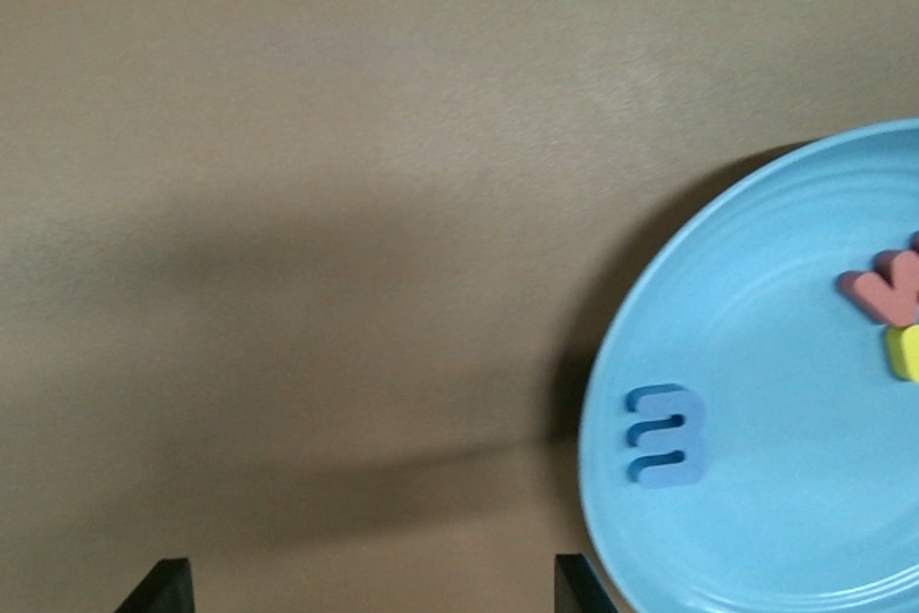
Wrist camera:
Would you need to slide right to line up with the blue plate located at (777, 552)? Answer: yes
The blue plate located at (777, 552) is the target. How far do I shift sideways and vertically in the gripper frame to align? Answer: Go 14.8 centimetres right and 2.7 centimetres down.
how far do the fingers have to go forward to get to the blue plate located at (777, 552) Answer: About 6.1 centimetres along the axis.
